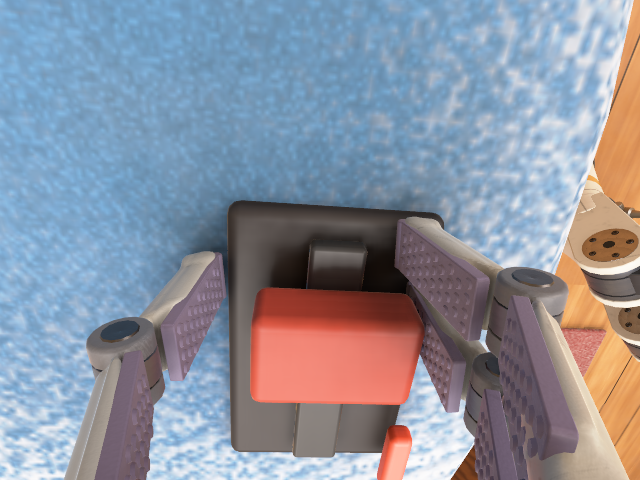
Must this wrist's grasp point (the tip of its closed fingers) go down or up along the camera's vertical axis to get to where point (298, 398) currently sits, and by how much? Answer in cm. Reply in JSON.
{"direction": "down", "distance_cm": 3.6}

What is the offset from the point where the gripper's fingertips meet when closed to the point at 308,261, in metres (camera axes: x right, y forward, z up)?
(-0.003, 0.008, 0.010)

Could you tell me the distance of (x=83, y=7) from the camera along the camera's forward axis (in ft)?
0.351

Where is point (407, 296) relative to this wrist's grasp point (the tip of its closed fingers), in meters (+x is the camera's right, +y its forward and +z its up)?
(0.032, 0.005, -0.002)

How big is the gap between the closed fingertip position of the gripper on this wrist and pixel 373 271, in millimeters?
26

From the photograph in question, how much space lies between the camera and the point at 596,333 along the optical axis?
3.657 feet

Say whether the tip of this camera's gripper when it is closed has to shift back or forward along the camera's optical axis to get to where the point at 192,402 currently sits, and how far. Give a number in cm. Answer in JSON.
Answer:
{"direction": "forward", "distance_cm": 4.6}

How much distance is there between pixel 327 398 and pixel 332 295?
3.5cm

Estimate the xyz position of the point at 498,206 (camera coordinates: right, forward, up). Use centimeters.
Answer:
(6.6, 14.1, 1.2)

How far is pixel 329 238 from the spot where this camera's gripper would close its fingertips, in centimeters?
2.0

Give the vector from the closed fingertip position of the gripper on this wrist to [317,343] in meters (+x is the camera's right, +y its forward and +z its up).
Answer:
(0.000, -0.011, -0.014)

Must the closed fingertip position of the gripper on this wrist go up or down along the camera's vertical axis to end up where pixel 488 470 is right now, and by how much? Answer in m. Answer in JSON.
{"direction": "down", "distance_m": 0.030}

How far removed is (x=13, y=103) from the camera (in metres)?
0.117

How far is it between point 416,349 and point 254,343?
52mm

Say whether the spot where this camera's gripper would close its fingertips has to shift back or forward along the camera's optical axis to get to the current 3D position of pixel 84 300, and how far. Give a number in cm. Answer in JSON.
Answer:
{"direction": "forward", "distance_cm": 1.9}

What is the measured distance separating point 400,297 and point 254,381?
57 millimetres

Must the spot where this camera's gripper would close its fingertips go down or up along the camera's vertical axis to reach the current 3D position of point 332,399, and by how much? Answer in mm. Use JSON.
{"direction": "down", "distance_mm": 36}

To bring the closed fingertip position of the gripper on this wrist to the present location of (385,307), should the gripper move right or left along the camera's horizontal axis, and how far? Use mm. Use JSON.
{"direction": "right", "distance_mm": 23}

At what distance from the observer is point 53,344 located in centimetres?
15.7

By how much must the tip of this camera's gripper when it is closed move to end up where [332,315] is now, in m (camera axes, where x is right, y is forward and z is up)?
(0.005, -0.010, -0.006)
